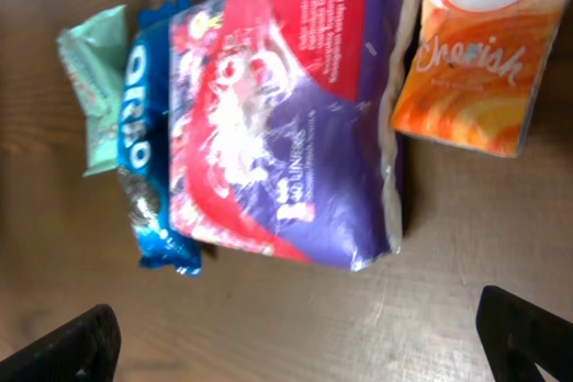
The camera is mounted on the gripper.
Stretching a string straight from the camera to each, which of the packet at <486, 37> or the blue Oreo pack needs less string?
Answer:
the packet
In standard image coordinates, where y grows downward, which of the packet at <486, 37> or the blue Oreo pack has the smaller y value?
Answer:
the packet
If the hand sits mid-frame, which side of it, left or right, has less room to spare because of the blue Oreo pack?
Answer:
left
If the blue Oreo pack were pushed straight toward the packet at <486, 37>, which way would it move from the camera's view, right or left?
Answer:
right
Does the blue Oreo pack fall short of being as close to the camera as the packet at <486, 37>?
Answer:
yes
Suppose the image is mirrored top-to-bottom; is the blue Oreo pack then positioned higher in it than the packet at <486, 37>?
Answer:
yes
